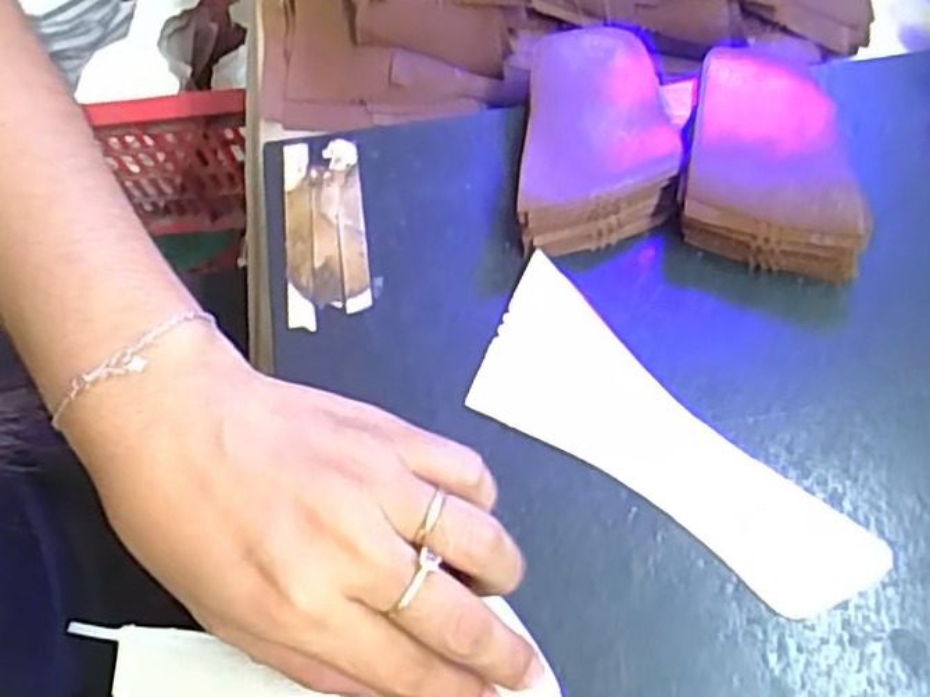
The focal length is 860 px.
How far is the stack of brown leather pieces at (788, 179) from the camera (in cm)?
31.9
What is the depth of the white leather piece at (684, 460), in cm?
30.1
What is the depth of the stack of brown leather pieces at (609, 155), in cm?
33.0
